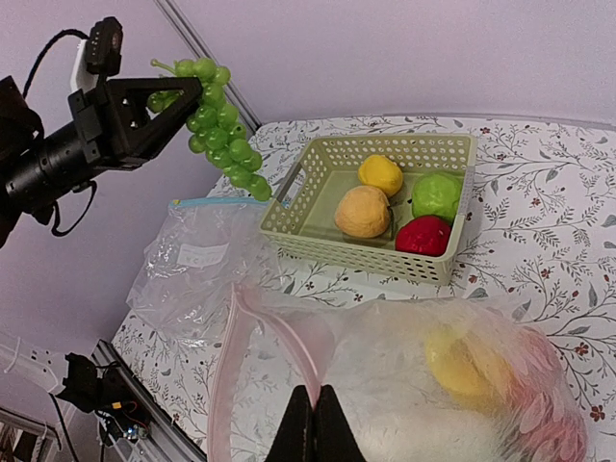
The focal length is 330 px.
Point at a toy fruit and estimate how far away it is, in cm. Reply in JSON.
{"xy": [362, 212], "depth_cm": 44.1}
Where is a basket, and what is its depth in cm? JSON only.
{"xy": [298, 218], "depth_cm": 55.9}
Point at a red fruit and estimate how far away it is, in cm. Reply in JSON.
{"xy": [424, 236], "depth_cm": 36.2}
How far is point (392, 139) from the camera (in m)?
0.49
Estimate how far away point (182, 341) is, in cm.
51.5
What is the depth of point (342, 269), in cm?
48.1
